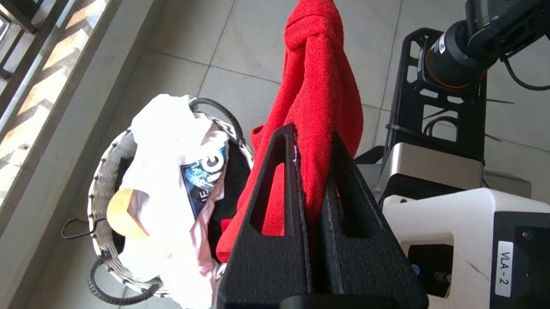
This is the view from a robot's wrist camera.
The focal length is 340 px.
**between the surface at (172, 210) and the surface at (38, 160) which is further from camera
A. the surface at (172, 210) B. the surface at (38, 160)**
B

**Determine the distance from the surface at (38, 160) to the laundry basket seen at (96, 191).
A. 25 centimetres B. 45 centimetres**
A

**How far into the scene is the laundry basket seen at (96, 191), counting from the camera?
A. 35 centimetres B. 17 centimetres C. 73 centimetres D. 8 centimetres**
C

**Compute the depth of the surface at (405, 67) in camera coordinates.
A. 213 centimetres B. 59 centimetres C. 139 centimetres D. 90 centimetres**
B

